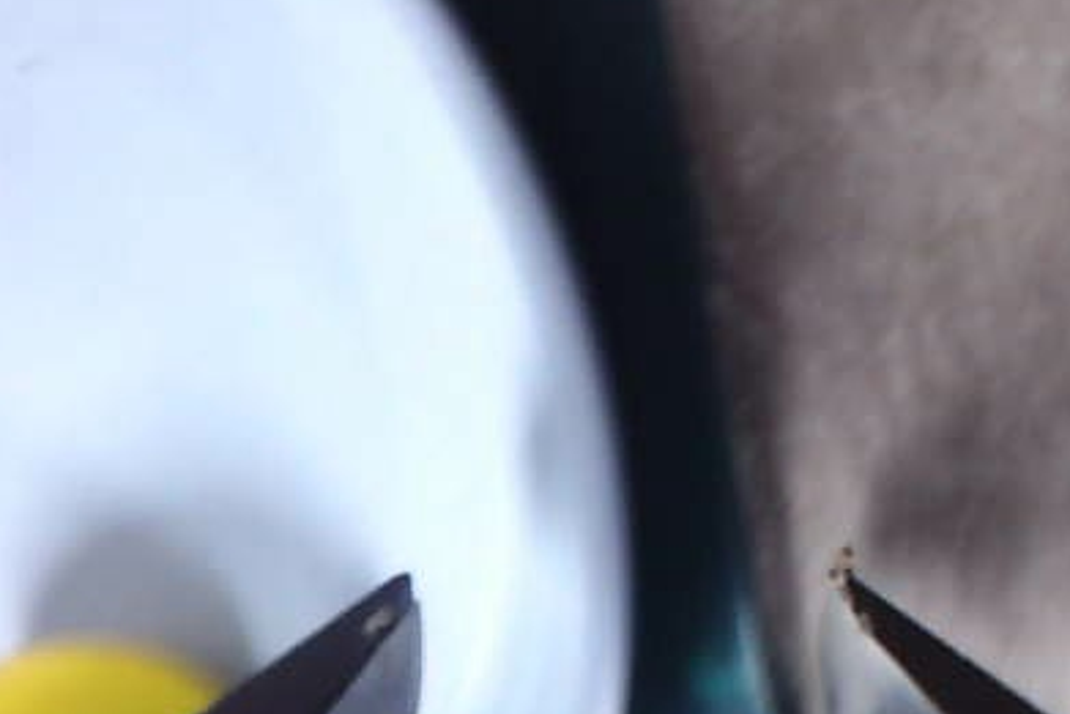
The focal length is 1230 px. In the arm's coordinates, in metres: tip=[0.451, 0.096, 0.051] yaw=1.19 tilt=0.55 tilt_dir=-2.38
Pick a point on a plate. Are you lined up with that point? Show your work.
Plate: pixel (140, 263)
Where the gripper would land: (747, 585)
Error right in the picture ≈ -0.090 m
Error up in the picture ≈ 0.035 m
Picture right, in the arm's axes = (cos(yaw), sin(yaw)) = (cos(1.19), sin(1.19)) = (0.372, 0.928)
Picture up, in the arm's axes = (-sin(yaw), cos(yaw)) = (-0.928, 0.372)
Move = error right * picture right + error up * picture up = -0.090 * (0.372, 0.928) + 0.035 * (-0.928, 0.372) = (-0.066, -0.070) m
New position = tip + move = (0.451, 0.096) + (-0.066, -0.070) = (0.385, 0.026) m
Length of the move = sqrt((-0.066)^2 + (-0.070)^2) = 0.096 m
Lined up (within 0.02 m)? 0.096 >= 0.02, so no
